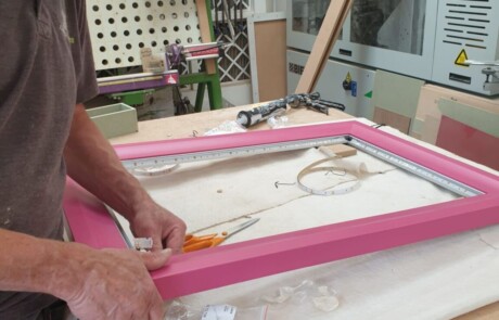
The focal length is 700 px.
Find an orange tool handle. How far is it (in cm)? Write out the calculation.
Location: (197, 239)
Opposite edges: (183, 241), (217, 233)
Size in pixels = √((217 - 183)² + (241 - 233)²) = 35 px
Real size ≈ 7.5 cm
Depth = focal length × real size / size in pixels = 700 × 7.5 / 35 = 150.0 cm
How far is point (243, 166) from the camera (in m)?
1.913
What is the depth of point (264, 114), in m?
2.248
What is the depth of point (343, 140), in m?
2.006
